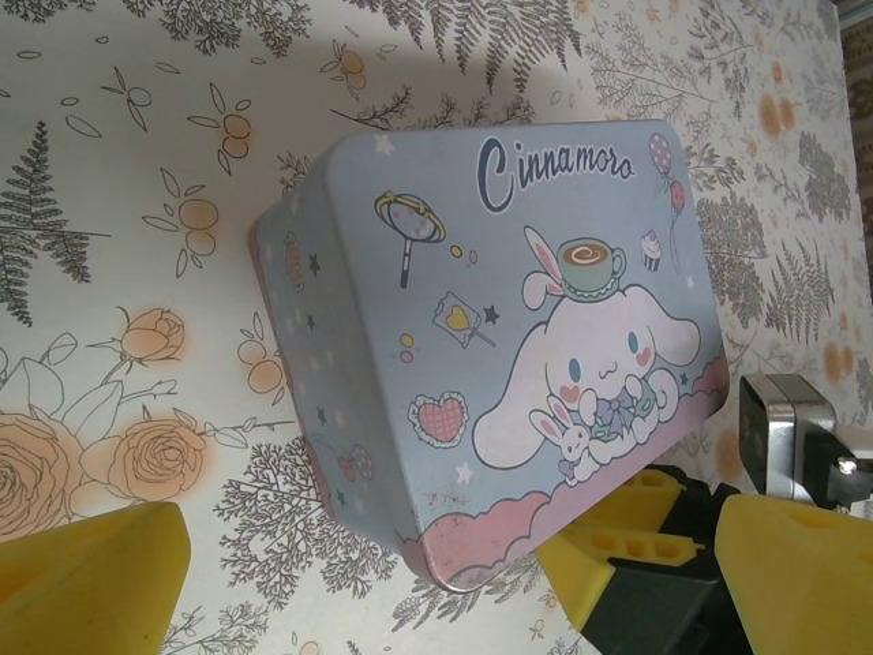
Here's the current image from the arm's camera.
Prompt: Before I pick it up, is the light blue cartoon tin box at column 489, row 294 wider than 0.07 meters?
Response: Yes.

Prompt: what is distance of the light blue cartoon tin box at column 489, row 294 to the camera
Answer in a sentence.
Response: The light blue cartoon tin box at column 489, row 294 appears at a camera distance of 157 millimeters.

